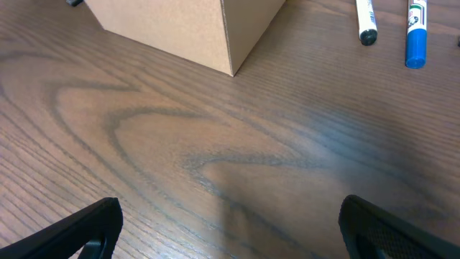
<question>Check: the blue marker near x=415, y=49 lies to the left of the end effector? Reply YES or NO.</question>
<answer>NO</answer>
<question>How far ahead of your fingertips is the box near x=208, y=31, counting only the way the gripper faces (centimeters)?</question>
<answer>14</answer>
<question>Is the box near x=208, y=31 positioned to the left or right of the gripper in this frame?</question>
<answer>left</answer>
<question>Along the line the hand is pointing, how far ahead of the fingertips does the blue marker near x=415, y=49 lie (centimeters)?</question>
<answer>15</answer>
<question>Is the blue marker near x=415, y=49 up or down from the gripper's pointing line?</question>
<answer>up</answer>
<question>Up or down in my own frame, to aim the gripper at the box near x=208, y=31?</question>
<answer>up</answer>
